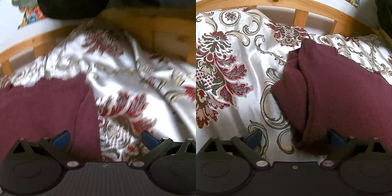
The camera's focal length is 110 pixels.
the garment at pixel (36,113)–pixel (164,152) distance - 9.8 inches.
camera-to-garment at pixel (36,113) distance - 8.9 inches.
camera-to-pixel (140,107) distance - 6.5 inches.
